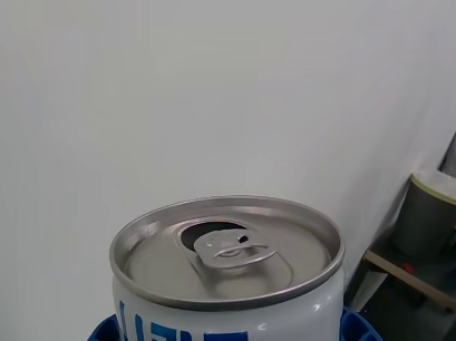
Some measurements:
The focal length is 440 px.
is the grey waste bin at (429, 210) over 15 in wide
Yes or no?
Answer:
No.
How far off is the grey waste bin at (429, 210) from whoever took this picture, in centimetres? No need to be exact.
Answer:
136 cm.
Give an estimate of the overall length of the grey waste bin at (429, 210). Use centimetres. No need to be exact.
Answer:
28 cm.
